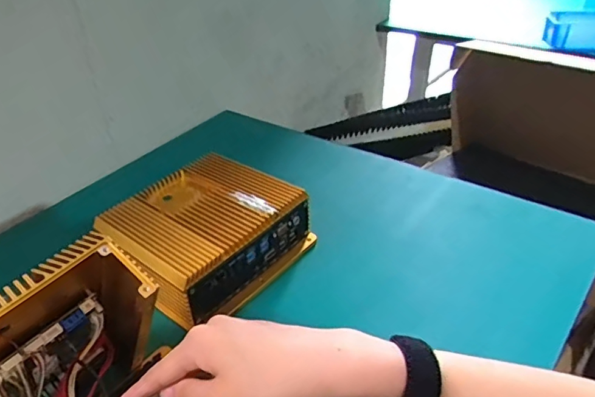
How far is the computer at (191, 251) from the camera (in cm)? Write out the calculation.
Edges: (157, 308), (305, 190)
Actual size ≈ 21.4 cm
Size in the image = √((305 − 157)² + (308 − 190)²) = 189 px
Focal length ≈ 490 px
Distance from the camera = focal length × actual size ÷ size in the image = 490 × 21.4 ÷ 189 = 55.5 cm
